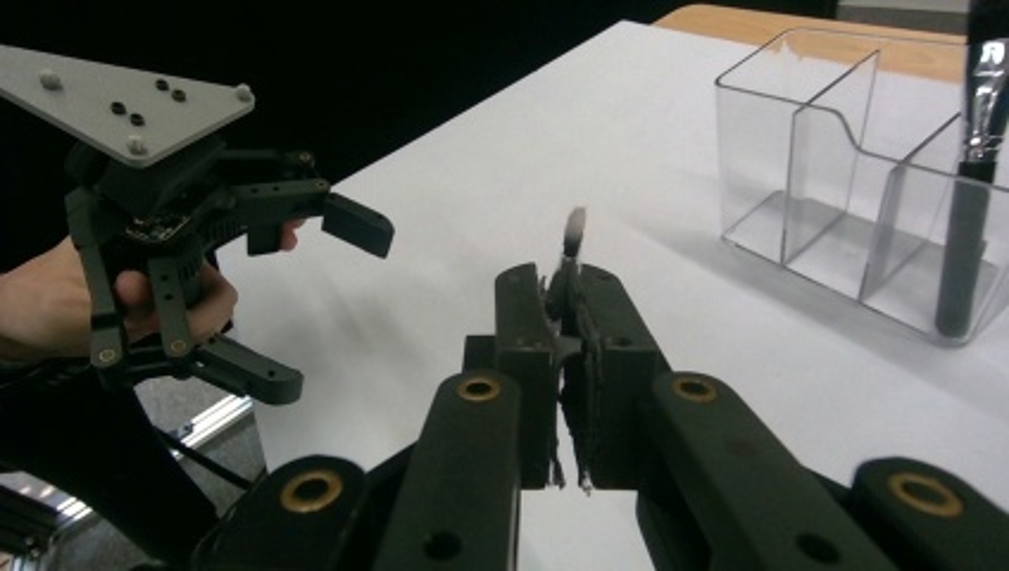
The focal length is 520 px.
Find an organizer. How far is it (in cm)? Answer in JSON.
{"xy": [843, 162], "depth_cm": 21.2}
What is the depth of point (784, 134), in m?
0.227
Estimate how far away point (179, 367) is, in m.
0.205
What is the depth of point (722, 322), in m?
0.271
